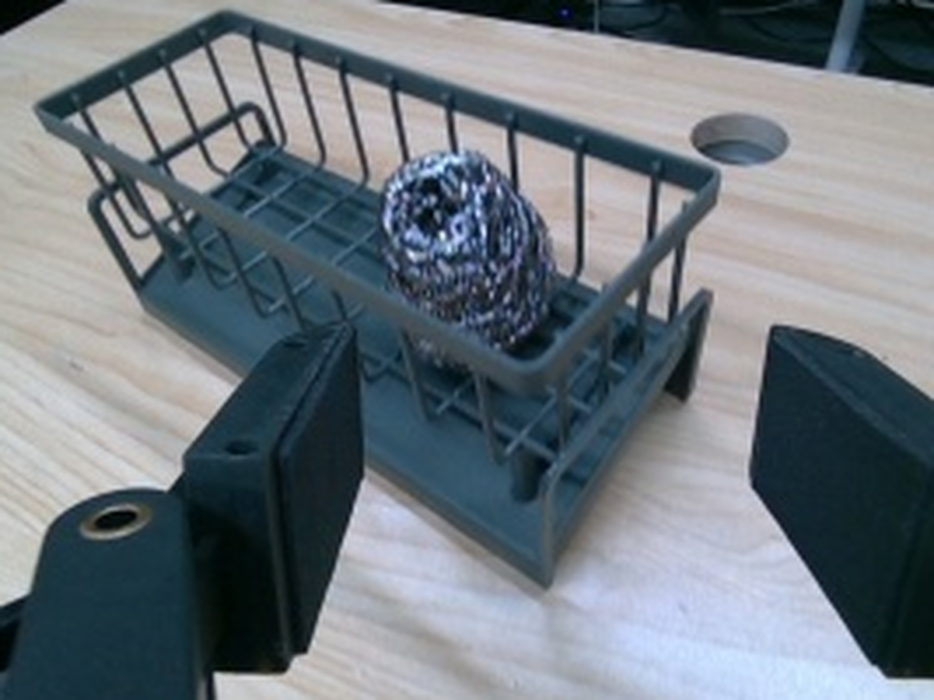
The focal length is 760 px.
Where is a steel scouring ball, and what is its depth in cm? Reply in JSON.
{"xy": [470, 250], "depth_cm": 21.1}
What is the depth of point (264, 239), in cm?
22.1
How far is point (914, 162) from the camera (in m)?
0.371
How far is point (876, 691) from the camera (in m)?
0.212
